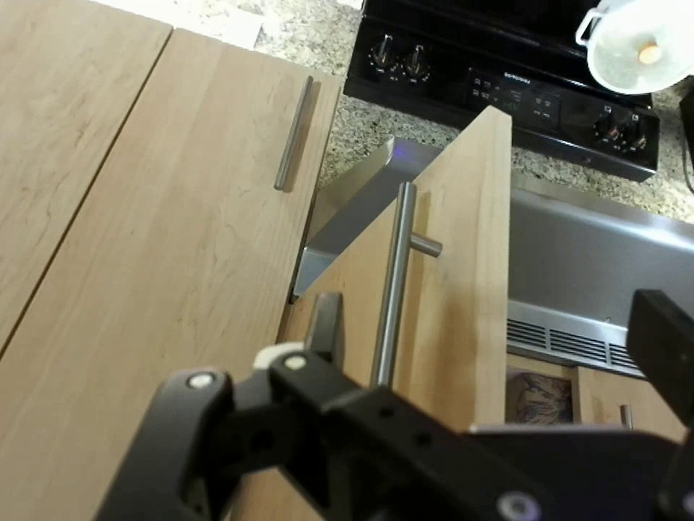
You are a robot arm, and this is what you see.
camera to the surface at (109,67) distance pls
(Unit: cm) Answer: I'd say 74.6 cm.
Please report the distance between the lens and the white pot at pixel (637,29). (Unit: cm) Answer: I'd estimate 111.2 cm.
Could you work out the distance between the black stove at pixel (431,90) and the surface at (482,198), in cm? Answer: I'd say 93.2 cm.
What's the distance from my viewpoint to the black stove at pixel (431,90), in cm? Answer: Roughly 116.4 cm from the viewpoint.
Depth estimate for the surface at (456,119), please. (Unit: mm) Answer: About 1182 mm.
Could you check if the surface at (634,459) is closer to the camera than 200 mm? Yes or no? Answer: Yes
